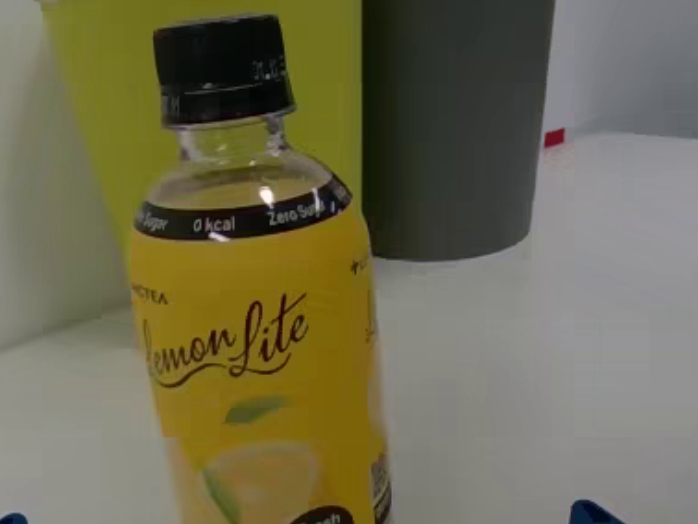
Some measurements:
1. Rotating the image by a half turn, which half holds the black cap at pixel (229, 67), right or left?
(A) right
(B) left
(A)
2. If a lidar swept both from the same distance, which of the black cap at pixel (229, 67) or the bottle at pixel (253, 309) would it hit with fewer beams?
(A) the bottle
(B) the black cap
(B)
